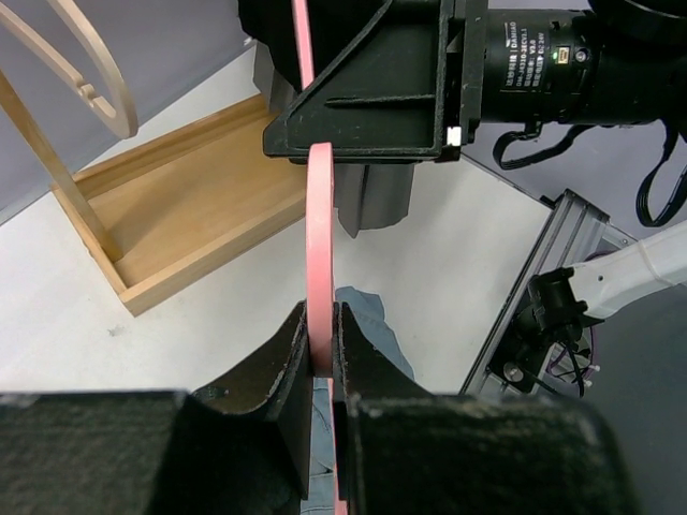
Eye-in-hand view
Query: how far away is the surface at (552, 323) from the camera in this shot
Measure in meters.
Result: About 0.531 m.
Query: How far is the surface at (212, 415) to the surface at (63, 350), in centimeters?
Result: My estimate is 64.1 cm.
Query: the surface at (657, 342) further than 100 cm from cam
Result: no
